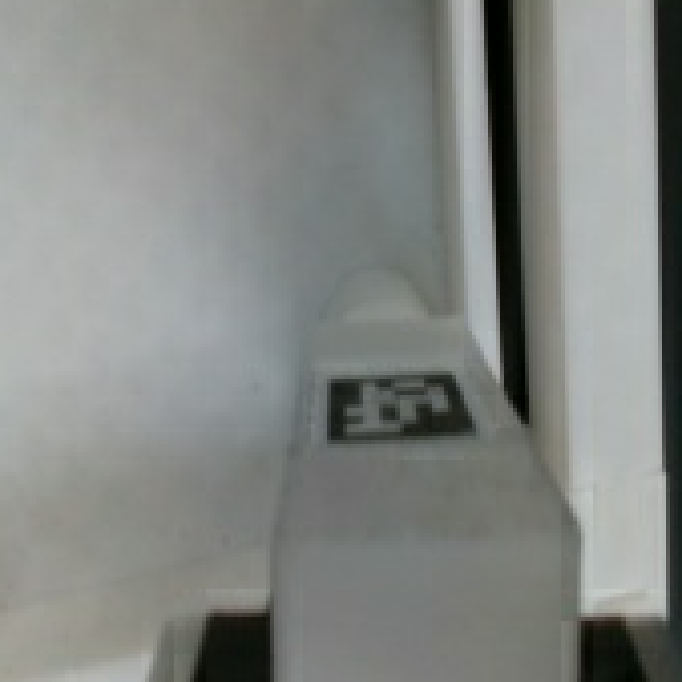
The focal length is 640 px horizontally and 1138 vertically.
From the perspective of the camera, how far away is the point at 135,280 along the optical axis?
0.151 m

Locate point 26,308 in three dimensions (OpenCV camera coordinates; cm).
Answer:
(-7.2, -0.4, 15.2)

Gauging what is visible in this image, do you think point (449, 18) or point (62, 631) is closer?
point (449, 18)

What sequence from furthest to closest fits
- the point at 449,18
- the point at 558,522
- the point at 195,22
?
1. the point at 195,22
2. the point at 449,18
3. the point at 558,522

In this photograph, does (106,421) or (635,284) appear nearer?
(635,284)

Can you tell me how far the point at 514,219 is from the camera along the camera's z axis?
0.493 ft

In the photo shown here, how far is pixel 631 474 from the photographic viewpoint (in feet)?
0.433

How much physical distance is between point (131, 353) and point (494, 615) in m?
0.113

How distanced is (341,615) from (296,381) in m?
0.095

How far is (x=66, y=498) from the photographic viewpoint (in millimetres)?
157

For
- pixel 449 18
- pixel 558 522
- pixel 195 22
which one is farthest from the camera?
pixel 195 22

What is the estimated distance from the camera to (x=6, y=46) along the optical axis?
5.71 inches

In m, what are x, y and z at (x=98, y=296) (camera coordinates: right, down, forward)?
(-0.056, -0.006, 0.151)

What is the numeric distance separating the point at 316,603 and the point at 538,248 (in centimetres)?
9.2

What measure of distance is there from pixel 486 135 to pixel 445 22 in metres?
0.016

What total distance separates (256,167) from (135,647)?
6.4 centimetres

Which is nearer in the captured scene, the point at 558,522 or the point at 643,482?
the point at 558,522

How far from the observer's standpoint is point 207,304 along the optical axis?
0.152m

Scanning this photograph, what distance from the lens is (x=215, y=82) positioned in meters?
0.146

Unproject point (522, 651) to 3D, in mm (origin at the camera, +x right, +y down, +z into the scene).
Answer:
(18, 17, 61)

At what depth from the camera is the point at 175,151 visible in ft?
0.485

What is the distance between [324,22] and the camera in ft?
0.475
